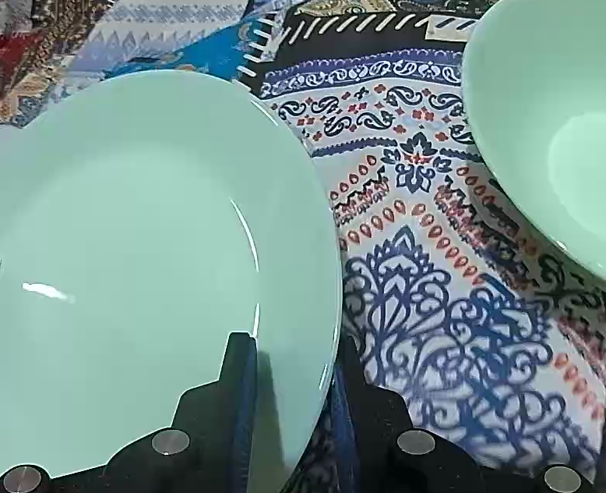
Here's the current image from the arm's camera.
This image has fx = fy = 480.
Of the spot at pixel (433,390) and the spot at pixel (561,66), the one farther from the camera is the spot at pixel (561,66).
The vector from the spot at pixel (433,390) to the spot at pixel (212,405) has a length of seven centimetres.
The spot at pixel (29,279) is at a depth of seventeen centimetres.
